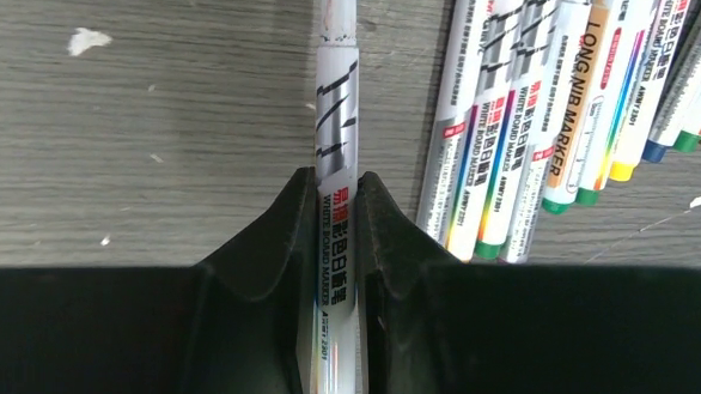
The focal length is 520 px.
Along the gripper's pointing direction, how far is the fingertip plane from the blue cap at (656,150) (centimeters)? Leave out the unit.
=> 2.3
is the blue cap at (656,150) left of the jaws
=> No.
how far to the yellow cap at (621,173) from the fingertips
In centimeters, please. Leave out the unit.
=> 10.1
